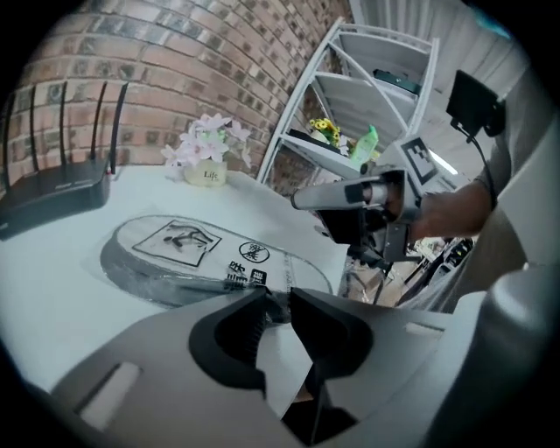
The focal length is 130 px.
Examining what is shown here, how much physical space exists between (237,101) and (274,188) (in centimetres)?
65.6

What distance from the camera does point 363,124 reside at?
771 mm

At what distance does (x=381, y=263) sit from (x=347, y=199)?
132.0cm

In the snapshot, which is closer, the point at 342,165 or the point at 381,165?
the point at 381,165

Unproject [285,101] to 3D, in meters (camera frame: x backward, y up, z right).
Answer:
(-0.565, 0.657, 0.036)

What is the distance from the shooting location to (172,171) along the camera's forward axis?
340mm

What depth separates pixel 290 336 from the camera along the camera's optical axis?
119 mm

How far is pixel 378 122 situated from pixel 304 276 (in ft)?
3.476

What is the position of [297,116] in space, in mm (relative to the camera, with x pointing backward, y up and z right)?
(-706, 673, 115)

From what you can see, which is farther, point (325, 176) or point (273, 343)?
point (325, 176)

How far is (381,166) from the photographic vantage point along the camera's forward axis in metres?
0.133

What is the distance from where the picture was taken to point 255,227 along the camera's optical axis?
0.276 meters

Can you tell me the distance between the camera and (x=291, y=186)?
1.218 meters

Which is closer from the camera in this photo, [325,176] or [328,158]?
[328,158]

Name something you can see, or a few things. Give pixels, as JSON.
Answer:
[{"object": "plastic bag", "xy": [210, 248]}, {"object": "footwear", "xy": [131, 271]}]

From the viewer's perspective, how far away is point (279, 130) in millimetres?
613

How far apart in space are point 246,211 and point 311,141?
21.03 inches

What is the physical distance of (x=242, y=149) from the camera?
0.318 m
